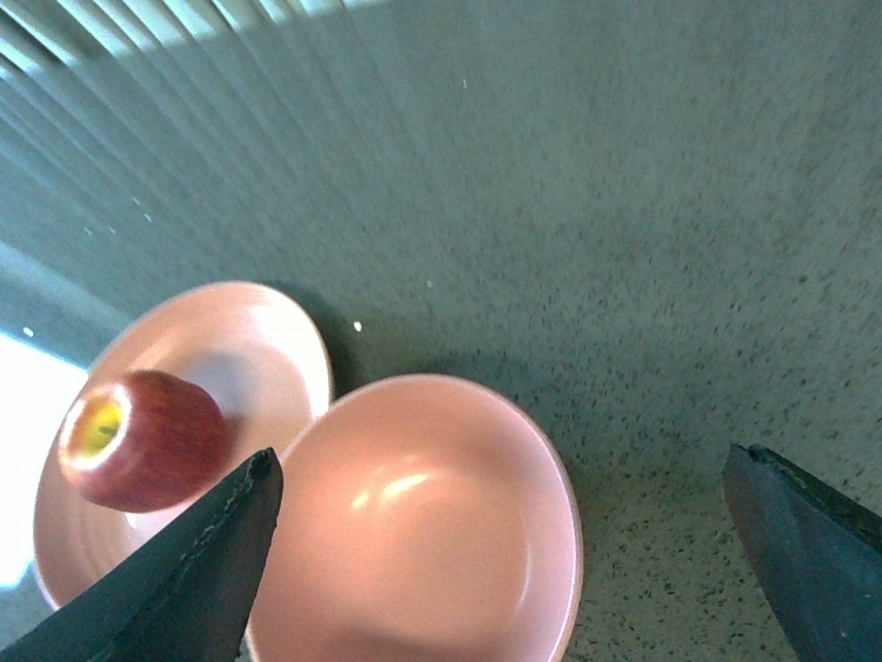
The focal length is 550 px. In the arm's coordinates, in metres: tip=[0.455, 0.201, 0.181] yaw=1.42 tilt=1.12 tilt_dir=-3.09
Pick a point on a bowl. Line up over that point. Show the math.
Bowl: at (558, 483)
Spot straight below the gripper: (576, 558)
Error right in the image ≈ -0.003 m
Error up in the image ≈ 0.025 m
Image right, in the arm's axes = (cos(yaw), sin(yaw)) = (cos(1.42), sin(1.42)) = (0.150, 0.989)
Image up, in the arm's axes = (-sin(yaw), cos(yaw)) = (-0.989, 0.150)
Move = error right * image right + error up * image up = -0.003 * (0.150, 0.989) + 0.025 * (-0.989, 0.150) = (-0.025, 0.001) m
New position = tip + move = (0.455, 0.201) + (-0.025, 0.001) = (0.430, 0.202) m
Length of the move = sqrt((-0.025)^2 + 0.001^2) = 0.025 m
Lined up before moving (within 0.02 m)? 0.025 >= 0.02, so no
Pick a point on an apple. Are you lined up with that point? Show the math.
Apple: at (145, 442)
Spot straight below the gripper: (576, 558)
Error right in the image ≈ -0.198 m
Error up in the image ≈ 0.061 m
Image right, in the arm's axes = (cos(yaw), sin(yaw)) = (cos(1.42), sin(1.42)) = (0.150, 0.989)
Image up, in the arm's axes = (-sin(yaw), cos(yaw)) = (-0.989, 0.150)
Move = error right * image right + error up * image up = -0.198 * (0.150, 0.989) + 0.061 * (-0.989, 0.150) = (-0.090, -0.187) m
New position = tip + move = (0.455, 0.201) + (-0.090, -0.187) = (0.365, 0.014) m
Length of the move = sqrt((-0.090)^2 + (-0.187)^2) = 0.208 m
Lined up (within 0.02 m)? 0.208 >= 0.02, so no
